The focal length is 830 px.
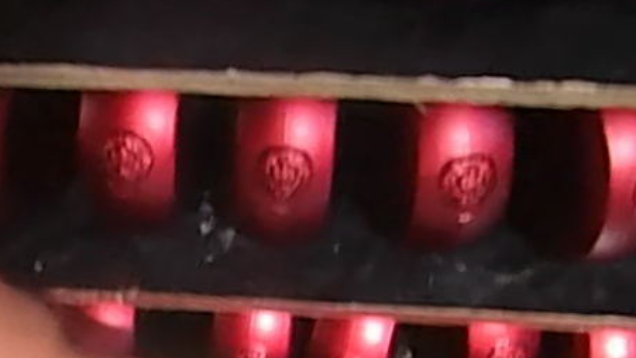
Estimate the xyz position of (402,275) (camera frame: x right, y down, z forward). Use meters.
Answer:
(0.051, 0.059, 0.505)

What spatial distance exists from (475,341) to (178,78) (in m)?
0.294

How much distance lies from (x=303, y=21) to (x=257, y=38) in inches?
1.10

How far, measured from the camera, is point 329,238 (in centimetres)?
51.0

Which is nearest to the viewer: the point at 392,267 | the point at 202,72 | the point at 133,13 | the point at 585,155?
the point at 202,72

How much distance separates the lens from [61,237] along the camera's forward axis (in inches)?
19.92

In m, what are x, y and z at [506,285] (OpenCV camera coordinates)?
(0.114, 0.064, 0.505)

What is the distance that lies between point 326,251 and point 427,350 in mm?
245

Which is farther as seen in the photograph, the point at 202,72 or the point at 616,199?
the point at 616,199

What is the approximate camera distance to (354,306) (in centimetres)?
48.6

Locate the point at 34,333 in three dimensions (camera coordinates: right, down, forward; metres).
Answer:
(-0.136, 0.074, 0.395)

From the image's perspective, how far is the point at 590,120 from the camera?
0.442 metres

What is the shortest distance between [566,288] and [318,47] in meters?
0.218

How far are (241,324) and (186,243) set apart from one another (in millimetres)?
71

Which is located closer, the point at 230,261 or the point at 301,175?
the point at 301,175

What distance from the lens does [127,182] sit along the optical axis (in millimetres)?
433

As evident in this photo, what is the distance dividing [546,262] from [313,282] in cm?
14.4

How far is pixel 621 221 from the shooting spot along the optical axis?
1.466 ft

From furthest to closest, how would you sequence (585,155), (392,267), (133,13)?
(392,267), (585,155), (133,13)

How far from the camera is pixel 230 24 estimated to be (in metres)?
0.408

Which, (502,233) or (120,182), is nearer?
(120,182)

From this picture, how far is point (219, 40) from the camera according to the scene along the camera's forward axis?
419 mm

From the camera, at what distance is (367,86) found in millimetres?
364
